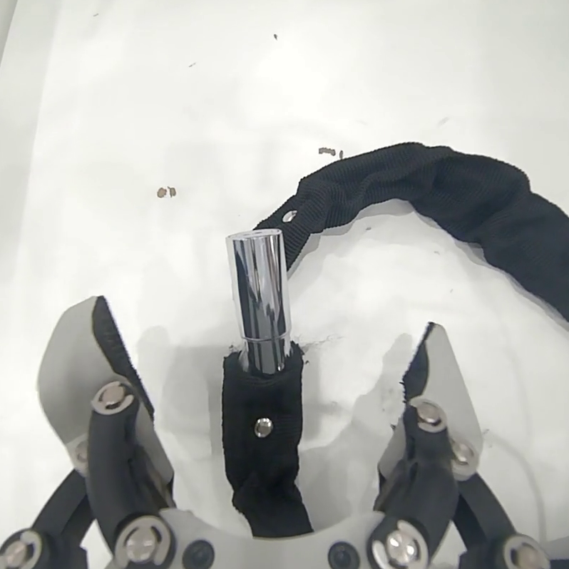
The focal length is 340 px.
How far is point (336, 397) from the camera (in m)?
0.14
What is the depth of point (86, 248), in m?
0.16
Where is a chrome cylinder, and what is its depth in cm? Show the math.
Position in the image: (257, 252)
Endpoints: (253, 231), (270, 374)
Span in pixels = sqrt((270 - 253)**2 + (374 - 231)**2) = 144 px
True span ~ 4.7 cm
Distance = focal length * true span / span in pixels = 340 * 4.7 / 144 = 11.1 cm
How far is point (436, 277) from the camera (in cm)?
14.5
